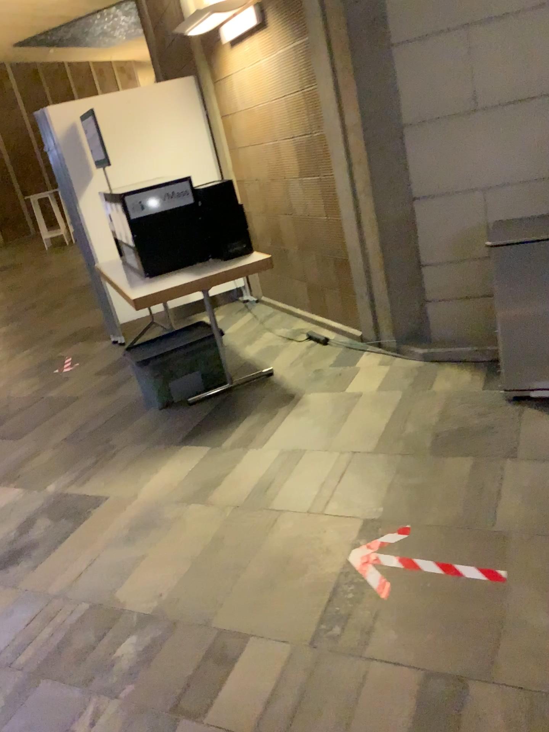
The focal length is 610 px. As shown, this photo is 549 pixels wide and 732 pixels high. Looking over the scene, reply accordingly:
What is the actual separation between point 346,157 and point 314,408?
1.41 m

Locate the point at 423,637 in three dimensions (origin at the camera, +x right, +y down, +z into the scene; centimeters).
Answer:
(43, 80, 172)

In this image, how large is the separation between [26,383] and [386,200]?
3.15 m

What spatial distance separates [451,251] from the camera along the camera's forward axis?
3449mm

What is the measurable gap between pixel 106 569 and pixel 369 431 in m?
1.32

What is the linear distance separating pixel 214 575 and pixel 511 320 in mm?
1746

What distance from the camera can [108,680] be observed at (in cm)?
183

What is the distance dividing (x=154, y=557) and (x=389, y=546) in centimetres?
90

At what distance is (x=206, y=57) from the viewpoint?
4.72m

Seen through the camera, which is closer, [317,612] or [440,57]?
[317,612]

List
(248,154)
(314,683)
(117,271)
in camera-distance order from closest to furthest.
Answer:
(314,683), (117,271), (248,154)

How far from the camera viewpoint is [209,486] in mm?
2756

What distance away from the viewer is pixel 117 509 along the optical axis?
2.74 meters

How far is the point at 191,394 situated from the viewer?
147 inches

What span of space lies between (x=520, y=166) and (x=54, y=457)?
9.75 ft

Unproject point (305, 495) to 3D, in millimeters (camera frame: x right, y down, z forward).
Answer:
(137, 570, 2523)

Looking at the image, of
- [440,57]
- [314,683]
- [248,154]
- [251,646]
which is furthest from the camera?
[248,154]

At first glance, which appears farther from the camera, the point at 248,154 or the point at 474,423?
the point at 248,154

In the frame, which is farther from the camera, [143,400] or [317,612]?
[143,400]

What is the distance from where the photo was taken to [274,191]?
171 inches

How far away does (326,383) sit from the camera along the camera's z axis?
11.6 ft

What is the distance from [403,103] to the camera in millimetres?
3240

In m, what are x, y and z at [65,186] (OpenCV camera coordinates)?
(-1.70, -1.41, 4.96)
